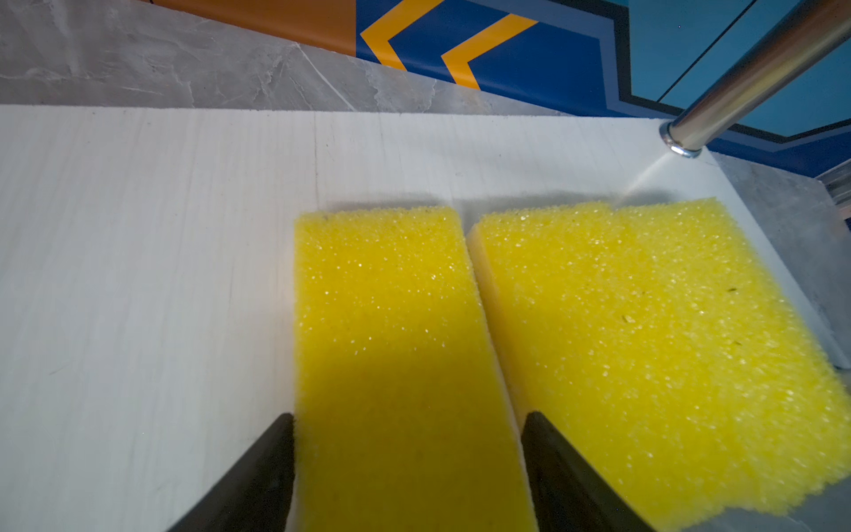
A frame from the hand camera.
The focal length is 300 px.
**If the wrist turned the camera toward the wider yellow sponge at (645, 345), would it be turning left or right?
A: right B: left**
A

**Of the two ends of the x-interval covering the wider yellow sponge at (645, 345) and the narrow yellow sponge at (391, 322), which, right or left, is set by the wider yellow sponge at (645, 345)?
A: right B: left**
A

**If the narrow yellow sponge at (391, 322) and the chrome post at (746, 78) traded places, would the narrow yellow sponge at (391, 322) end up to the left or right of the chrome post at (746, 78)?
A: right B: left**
A

